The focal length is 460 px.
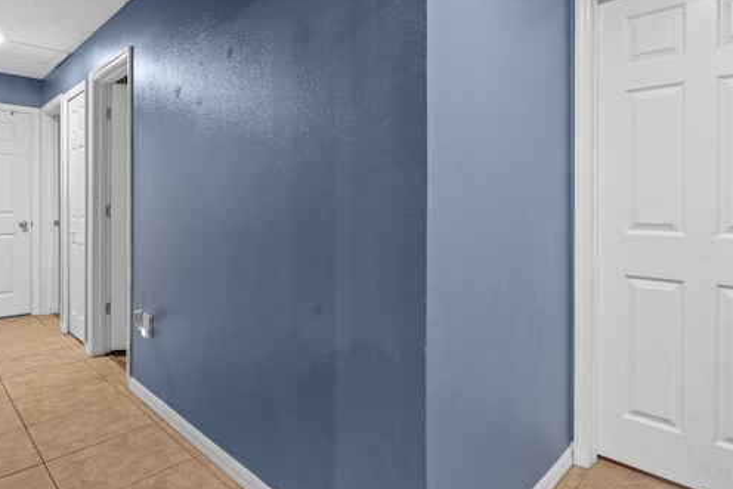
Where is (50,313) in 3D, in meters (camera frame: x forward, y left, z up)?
(5.12, 3.27, -0.71)

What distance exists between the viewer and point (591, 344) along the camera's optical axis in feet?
6.52

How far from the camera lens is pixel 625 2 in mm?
1793

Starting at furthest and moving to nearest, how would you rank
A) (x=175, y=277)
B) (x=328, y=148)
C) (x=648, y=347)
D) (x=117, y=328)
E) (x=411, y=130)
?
(x=117, y=328) > (x=175, y=277) > (x=648, y=347) > (x=328, y=148) > (x=411, y=130)

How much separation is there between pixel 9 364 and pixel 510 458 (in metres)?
3.64

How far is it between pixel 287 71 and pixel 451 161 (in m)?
0.75

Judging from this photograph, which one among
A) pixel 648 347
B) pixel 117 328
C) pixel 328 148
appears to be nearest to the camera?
pixel 328 148

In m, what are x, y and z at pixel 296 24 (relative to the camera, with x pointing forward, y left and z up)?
(1.62, 0.25, 0.79)

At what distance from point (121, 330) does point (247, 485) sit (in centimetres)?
229

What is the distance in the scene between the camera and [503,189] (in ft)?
5.02

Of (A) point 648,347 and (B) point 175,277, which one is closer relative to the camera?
(A) point 648,347

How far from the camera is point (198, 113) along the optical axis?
2.21 metres

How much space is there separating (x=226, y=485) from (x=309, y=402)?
0.68 metres

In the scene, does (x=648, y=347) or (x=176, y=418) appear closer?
(x=648, y=347)

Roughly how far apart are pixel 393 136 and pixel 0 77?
512 cm

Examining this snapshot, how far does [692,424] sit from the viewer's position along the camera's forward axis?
1762 mm

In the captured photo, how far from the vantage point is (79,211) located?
389 centimetres

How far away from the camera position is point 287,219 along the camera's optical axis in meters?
1.71

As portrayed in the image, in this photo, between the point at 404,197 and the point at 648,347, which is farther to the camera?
the point at 648,347

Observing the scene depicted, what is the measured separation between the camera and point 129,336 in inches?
118

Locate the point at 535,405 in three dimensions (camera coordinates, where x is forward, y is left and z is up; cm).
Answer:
(176, -65, -62)

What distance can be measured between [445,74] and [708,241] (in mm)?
1264

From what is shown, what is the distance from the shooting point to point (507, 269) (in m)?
1.57
